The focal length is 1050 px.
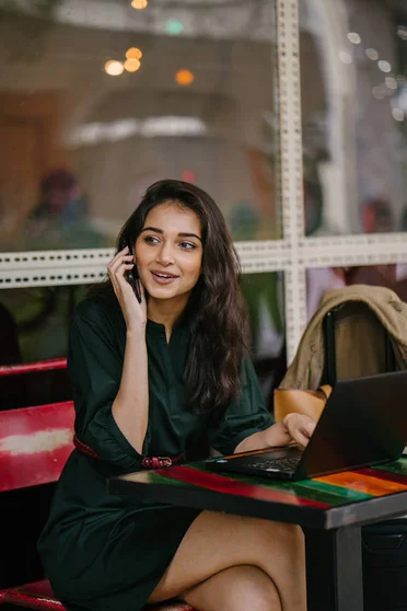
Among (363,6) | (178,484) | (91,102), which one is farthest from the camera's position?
(363,6)

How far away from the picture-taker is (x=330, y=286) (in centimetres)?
431

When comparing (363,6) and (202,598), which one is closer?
(202,598)

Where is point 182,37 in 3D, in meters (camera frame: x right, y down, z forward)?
(-0.08, -0.98, 3.86)

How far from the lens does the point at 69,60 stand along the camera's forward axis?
11.7 ft

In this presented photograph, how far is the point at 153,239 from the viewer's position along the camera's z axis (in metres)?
2.75

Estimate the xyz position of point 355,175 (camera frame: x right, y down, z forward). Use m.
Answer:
(0.63, -0.54, 4.37)

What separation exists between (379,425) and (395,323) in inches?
55.6

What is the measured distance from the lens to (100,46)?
3651mm

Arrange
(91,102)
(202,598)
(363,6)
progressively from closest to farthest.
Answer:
1. (202,598)
2. (91,102)
3. (363,6)

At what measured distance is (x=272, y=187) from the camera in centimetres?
414

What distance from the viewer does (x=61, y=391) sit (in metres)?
3.51

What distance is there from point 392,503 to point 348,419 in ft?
0.66

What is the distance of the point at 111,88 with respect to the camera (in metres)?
3.68

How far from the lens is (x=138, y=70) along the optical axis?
376 cm

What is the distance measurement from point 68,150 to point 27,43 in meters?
0.37

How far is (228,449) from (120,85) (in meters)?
1.50

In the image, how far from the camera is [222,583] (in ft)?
7.76

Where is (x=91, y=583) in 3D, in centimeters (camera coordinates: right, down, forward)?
(-26, 65, 247)

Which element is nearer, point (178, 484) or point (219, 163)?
point (178, 484)

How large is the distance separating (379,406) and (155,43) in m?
2.08

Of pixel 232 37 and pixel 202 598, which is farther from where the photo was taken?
pixel 232 37

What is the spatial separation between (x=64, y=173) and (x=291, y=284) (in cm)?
111
